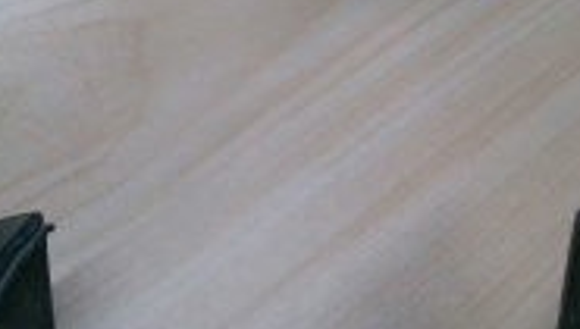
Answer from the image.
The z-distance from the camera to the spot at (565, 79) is 15.8 cm.
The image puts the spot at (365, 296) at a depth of 11.6 cm.
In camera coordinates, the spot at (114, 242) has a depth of 11.2 cm.
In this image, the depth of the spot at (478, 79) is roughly 15.2 cm.
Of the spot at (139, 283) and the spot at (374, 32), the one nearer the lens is the spot at (139, 283).
